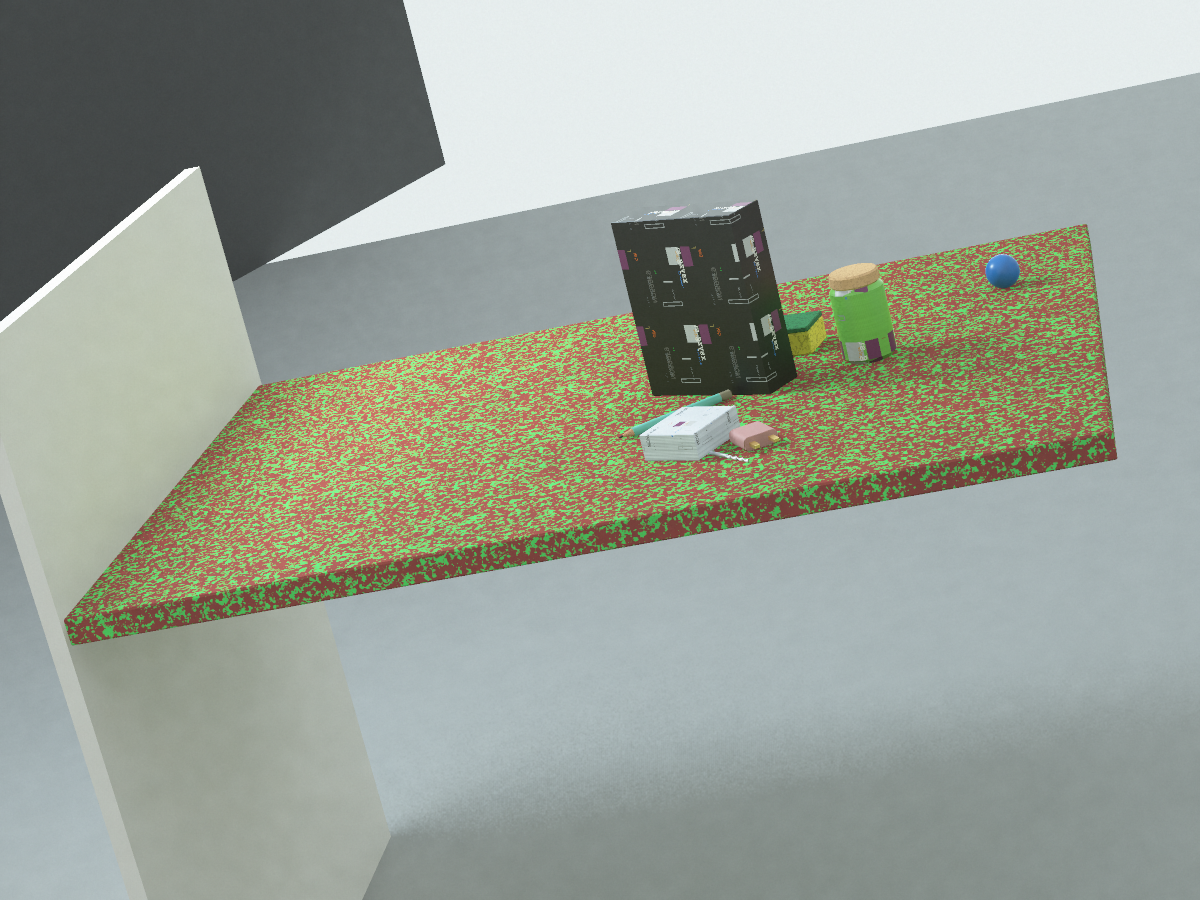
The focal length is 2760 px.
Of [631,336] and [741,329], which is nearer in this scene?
[741,329]

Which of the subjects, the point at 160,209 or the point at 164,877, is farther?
the point at 160,209

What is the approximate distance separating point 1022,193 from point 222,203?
2.36m

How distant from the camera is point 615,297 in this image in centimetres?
649.2

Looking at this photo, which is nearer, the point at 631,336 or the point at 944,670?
the point at 631,336

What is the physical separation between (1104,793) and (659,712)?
31.58 inches

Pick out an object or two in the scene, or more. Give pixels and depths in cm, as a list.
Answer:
- box (705, 299): 305.5 cm
- jar (861, 313): 305.1 cm

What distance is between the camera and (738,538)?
4.68m

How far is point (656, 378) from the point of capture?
10.309 feet

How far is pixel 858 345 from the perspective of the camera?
10.054 feet

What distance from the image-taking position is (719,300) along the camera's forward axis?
304.3 centimetres

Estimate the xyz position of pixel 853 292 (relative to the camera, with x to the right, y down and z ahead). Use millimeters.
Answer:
(279, -174, 3047)

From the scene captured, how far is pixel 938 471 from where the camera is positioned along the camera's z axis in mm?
2701

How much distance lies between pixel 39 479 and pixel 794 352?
868 millimetres

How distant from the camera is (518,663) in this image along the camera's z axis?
4.37m

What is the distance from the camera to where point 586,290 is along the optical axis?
6.63 meters

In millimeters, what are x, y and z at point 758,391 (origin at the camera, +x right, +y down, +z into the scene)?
(175, -65, 3059)

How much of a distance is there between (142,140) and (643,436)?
4.74 metres
